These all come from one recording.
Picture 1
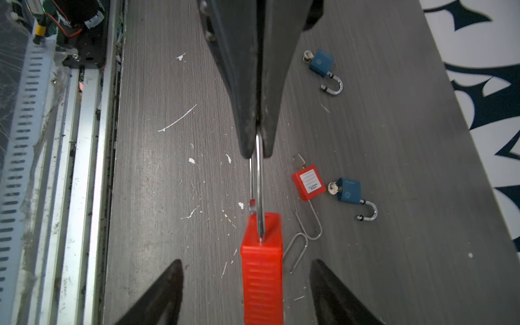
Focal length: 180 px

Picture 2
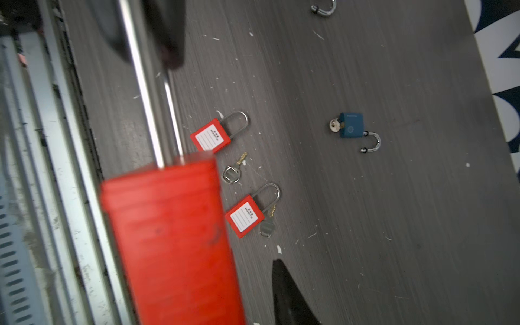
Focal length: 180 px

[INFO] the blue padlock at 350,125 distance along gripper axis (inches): 8.9
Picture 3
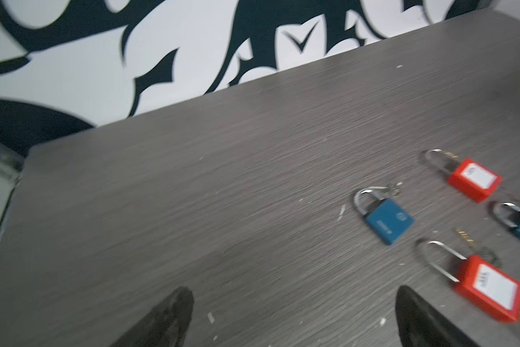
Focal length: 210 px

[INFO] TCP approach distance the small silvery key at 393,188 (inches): 7.7
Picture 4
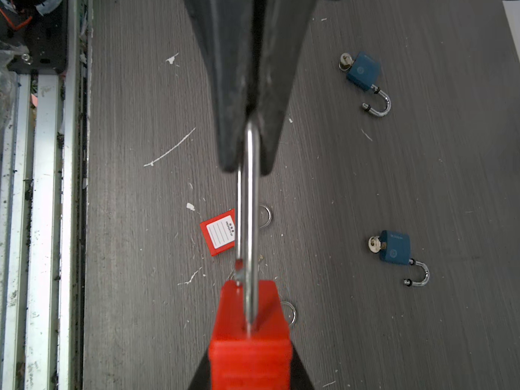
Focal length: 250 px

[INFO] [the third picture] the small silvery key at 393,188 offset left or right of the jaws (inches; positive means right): 5.8
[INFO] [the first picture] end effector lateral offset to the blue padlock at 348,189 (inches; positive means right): 6.9
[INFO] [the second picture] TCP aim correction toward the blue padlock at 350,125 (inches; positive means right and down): 6.6, -0.2
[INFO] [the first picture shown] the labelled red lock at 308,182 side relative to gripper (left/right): right
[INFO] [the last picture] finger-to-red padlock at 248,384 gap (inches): 1.3
